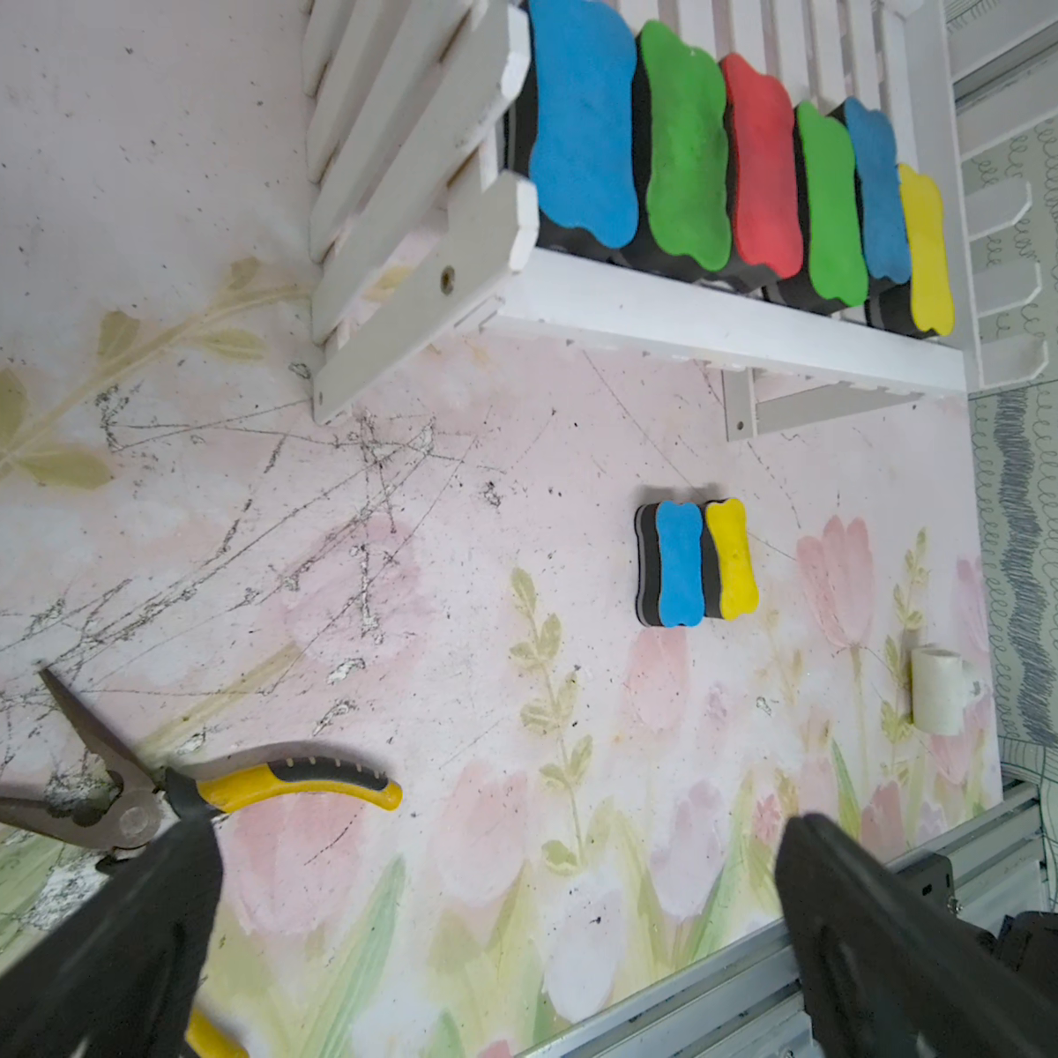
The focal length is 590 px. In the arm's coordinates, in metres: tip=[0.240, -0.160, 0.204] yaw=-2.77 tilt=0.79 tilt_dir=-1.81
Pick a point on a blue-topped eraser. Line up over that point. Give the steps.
Blue-topped eraser: pixel (584, 38)
Where the gripper would land: (279, 703)
Gap right in the picture ≈ 0.044 m
Gap up in the picture ≈ 0.188 m
Picture right, in the arm's axes = (cos(yaw), sin(yaw)) = (cos(-2.77), sin(-2.77)) = (-0.932, -0.363)
Picture up, in the arm's axes = (-sin(yaw), cos(yaw)) = (0.363, -0.932)
Move = gap right × picture right + gap up × picture up = 0.044 × (-0.932, -0.363) + 0.188 × (0.363, -0.932) = (0.027, -0.191) m
Target = tip + move = (0.240, -0.160) + (0.027, -0.191) = (0.267, -0.351) m
Distance to move = √(0.027² + (-0.191)²) = 0.193 m
Lined up to begin with (within 0.02 m)? 0.193 ≥ 0.02, so no
